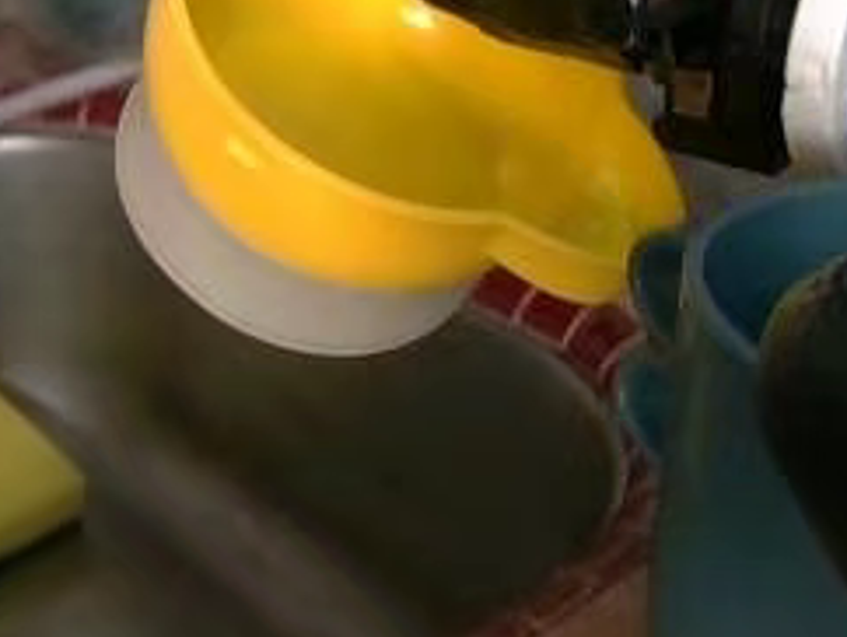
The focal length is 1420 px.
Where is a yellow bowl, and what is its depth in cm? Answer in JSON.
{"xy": [386, 145], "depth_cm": 32.7}
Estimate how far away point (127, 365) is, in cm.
56.2
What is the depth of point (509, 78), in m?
0.335
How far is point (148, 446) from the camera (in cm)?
55.6
